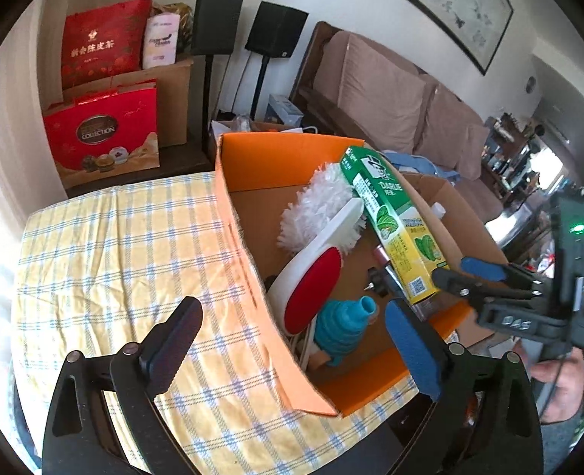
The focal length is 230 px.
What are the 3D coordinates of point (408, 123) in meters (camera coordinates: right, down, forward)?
(0.563, -0.550, 0.938)

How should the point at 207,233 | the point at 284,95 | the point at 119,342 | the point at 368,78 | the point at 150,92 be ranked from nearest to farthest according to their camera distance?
the point at 119,342 < the point at 207,233 < the point at 150,92 < the point at 368,78 < the point at 284,95

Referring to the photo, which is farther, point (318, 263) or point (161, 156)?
point (161, 156)

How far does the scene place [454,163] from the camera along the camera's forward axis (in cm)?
129.9

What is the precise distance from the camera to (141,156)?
496 mm

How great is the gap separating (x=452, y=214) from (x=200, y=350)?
591 millimetres

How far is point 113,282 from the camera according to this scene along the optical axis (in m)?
0.197

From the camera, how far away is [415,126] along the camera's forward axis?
0.984 m

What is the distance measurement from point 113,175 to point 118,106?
0.662 feet

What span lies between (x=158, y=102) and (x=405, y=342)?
27.49 inches

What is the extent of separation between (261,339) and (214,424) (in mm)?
100

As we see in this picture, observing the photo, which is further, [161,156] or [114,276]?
[161,156]

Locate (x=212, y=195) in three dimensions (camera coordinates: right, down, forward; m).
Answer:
(-0.111, -0.059, 0.311)

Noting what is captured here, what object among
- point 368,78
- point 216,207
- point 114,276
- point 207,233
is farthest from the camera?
point 368,78

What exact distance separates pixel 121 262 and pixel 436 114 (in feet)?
5.067

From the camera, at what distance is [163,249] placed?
0.242 metres

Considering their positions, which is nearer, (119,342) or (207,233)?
(119,342)

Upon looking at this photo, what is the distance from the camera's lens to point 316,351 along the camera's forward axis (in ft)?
0.659

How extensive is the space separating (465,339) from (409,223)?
211 mm

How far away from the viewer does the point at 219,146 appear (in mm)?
233

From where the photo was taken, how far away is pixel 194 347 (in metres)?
0.191

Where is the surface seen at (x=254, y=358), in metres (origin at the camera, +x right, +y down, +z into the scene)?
(-0.036, 0.116, 0.202)

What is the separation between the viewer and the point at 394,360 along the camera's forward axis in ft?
0.579
